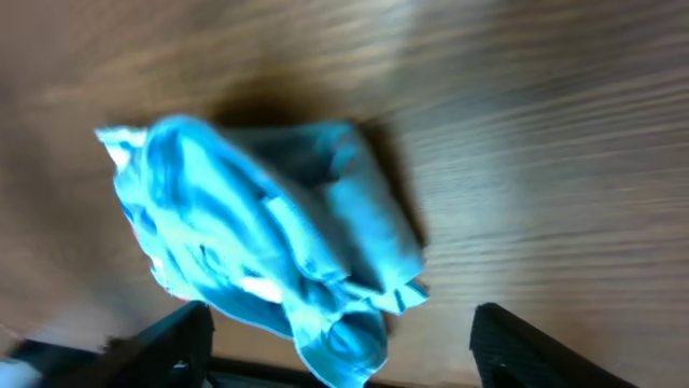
Depth-wise, which is further back, the point at <585, 207> or the point at <69, 244>?
the point at <69, 244>
ok so the point at <206, 77> and the point at <666, 89>, which one is further away from the camera in this shot
the point at <206, 77>
How far away from the viewer does the point at <460, 135> sit? I need it in cm.
about 19cm
In terms of distance to the camera, which is greater: the point at <53, 185> or the point at <553, 19>?
the point at <53, 185>
How much distance lies between the point at <206, 77> and the point at <553, 19>, point to point? I need it in cm.
about 19cm
Between the point at <666, 89> and the point at <460, 135>, what's the distance? I need it in cm.
about 8cm
Determine the distance from the point at <585, 207> to the point at <53, 185>. I need it in cm.
about 47cm
